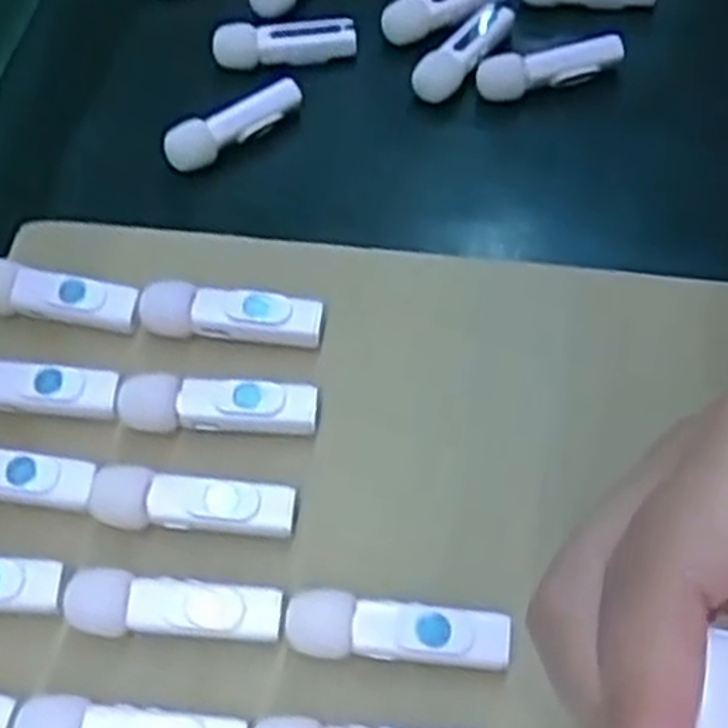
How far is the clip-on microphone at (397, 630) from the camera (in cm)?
29.4
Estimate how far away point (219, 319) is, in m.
0.351
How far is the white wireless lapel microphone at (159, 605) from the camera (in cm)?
30.2
